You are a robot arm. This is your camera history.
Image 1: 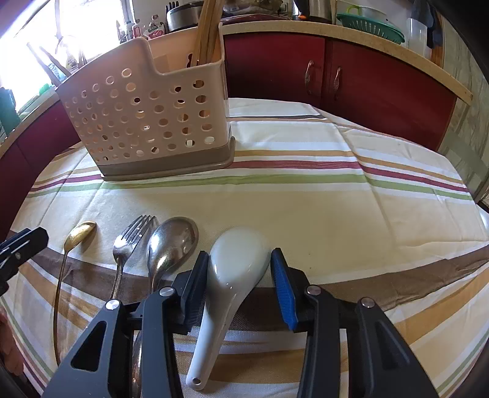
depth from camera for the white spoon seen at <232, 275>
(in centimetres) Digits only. 10
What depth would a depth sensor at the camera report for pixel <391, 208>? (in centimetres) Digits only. 14
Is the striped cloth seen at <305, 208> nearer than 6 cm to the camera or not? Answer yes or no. No.
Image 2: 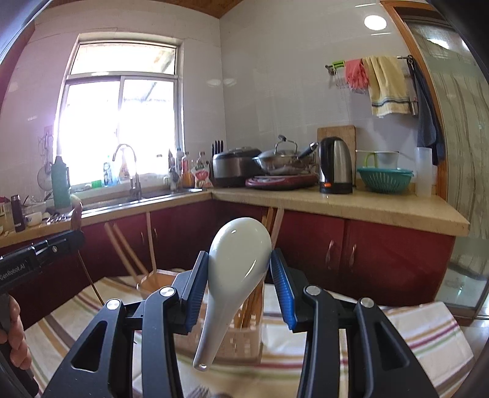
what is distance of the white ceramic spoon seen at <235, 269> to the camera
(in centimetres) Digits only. 11
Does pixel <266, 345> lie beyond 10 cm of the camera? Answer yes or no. Yes.
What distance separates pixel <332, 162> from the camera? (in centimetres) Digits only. 64
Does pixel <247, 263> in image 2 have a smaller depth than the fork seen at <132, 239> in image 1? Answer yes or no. Yes.
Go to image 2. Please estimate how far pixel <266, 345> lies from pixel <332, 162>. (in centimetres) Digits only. 64
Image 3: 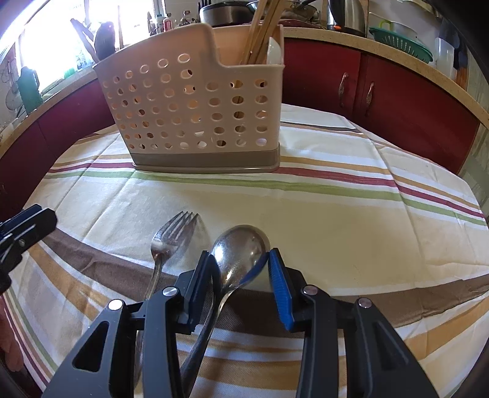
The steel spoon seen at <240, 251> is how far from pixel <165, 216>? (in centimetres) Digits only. 8
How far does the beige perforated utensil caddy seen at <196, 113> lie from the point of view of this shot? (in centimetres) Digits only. 14
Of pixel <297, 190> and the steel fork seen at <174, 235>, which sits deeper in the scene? pixel <297, 190>
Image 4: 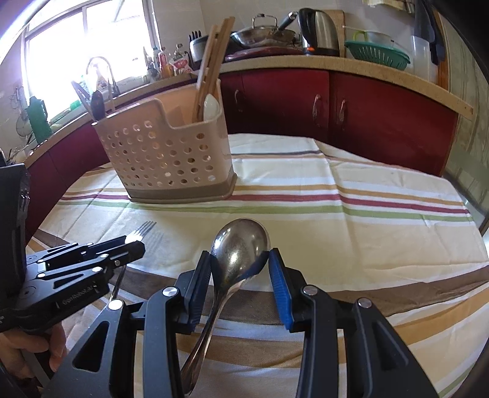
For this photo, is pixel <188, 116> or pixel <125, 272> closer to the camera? pixel <125, 272>
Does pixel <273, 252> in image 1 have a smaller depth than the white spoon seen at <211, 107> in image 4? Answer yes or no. Yes.
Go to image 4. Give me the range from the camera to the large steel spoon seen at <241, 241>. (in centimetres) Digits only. 12
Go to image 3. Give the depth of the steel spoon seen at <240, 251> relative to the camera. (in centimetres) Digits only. 12
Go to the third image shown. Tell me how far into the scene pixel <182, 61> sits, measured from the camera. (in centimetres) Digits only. 10
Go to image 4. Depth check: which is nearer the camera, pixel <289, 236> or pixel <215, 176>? pixel <289, 236>
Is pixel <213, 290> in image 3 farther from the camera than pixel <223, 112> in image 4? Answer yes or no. No.
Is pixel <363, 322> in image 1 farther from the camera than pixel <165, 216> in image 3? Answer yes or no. No.
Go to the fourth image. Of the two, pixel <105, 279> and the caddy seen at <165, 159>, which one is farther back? caddy seen at <165, 159>
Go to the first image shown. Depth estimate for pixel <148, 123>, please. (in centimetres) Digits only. 14
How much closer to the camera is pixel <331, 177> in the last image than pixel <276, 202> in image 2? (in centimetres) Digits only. 44
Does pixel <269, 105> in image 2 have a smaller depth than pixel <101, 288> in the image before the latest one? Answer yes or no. No.
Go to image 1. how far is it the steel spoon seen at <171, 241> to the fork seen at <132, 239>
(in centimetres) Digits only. 4
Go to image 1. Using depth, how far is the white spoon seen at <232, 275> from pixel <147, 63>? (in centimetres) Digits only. 16
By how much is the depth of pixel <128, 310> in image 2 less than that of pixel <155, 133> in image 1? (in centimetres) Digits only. 9
